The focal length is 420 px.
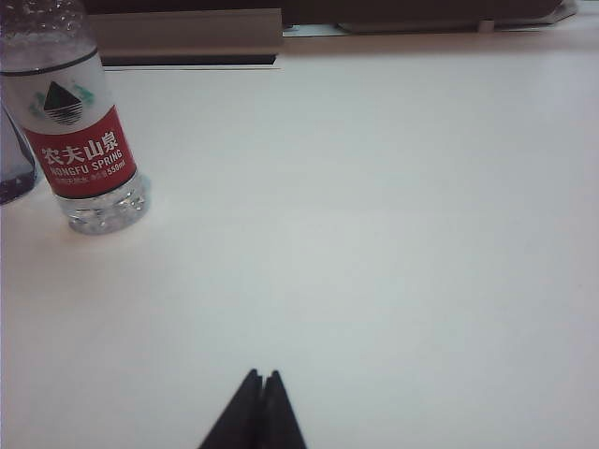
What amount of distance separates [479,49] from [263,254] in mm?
498

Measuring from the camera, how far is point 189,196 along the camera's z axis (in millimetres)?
365

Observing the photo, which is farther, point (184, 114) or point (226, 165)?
point (184, 114)

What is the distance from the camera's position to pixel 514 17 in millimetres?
639

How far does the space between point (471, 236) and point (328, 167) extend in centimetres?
14.2

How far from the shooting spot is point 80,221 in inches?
12.69

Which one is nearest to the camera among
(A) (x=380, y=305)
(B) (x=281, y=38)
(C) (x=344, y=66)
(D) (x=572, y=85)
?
(A) (x=380, y=305)

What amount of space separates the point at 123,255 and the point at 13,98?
12.1 cm

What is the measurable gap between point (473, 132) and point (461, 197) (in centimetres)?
11.6

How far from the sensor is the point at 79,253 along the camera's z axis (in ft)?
1.033

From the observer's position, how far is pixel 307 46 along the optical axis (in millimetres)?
676

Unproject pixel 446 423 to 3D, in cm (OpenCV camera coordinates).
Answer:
(6.7, 9.4, 20.1)

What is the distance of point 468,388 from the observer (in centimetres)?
21.4

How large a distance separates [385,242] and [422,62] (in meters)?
0.381

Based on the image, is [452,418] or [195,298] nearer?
[452,418]

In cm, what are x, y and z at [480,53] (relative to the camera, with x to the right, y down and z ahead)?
(24.5, -23.6, 59.7)

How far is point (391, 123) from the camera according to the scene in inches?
17.72

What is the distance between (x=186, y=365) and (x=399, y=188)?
21.6cm

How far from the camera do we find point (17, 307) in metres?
0.277

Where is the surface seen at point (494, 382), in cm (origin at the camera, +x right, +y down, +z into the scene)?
(9.6, 8.0, 21.6)

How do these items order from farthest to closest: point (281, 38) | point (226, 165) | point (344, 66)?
point (281, 38) > point (344, 66) > point (226, 165)

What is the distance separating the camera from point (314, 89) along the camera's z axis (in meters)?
0.537

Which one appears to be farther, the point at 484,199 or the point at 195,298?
the point at 484,199
